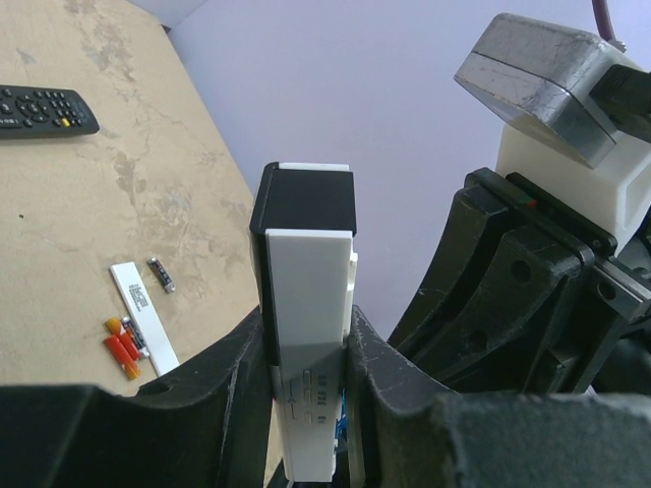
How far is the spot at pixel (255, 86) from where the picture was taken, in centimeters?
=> 75 centimeters
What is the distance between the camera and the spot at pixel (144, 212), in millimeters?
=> 458 millimeters
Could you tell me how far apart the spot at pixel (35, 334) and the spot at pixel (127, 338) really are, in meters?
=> 0.07 meters
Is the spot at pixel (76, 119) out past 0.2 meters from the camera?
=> Yes
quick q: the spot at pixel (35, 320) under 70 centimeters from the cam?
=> Yes
